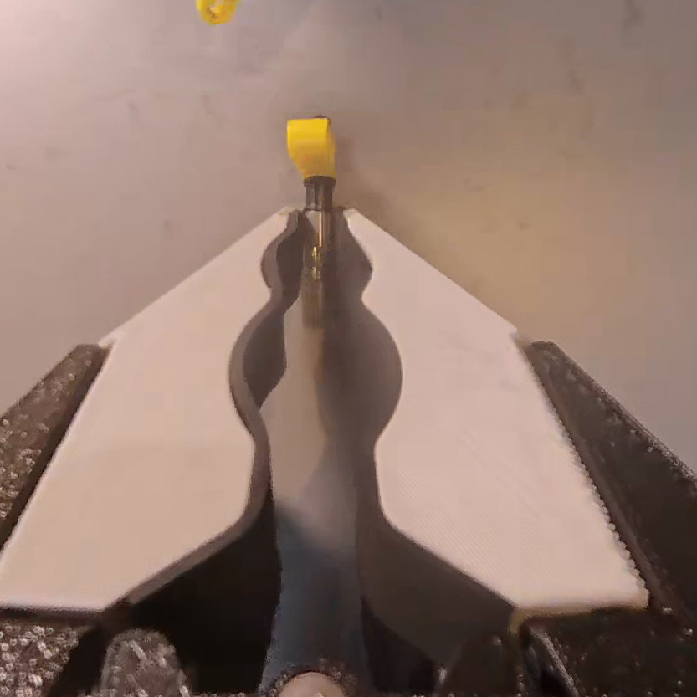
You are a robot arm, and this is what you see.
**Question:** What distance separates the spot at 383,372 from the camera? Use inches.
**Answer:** 4.0 inches

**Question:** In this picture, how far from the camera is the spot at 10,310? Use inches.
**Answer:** 6.0 inches

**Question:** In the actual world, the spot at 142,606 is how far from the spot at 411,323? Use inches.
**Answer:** 2.1 inches

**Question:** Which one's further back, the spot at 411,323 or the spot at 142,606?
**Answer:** The spot at 411,323

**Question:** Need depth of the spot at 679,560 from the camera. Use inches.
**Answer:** 2.8 inches

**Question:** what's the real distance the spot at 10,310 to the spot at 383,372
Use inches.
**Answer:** 3.9 inches

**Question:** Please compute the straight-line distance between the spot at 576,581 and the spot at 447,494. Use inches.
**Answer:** 0.6 inches

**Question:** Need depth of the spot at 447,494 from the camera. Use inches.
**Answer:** 3.0 inches

